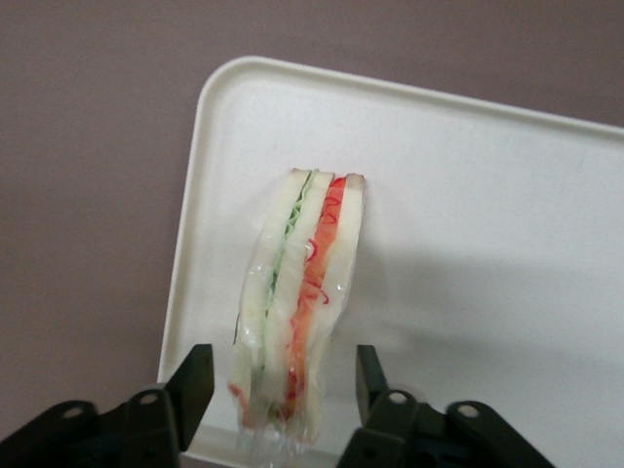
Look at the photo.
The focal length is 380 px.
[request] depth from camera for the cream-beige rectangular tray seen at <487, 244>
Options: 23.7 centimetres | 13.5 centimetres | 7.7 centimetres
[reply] 23.7 centimetres
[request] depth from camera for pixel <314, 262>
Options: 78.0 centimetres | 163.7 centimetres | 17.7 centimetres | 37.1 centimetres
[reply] 17.7 centimetres
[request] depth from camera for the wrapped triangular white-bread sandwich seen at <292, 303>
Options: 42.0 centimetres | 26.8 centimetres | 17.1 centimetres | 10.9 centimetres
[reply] 17.1 centimetres
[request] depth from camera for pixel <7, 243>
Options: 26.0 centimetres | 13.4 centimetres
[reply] 26.0 centimetres
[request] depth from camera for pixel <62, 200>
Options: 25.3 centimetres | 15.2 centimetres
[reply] 25.3 centimetres
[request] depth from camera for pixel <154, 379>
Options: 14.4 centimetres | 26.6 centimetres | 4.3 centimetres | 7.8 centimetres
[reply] 26.6 centimetres
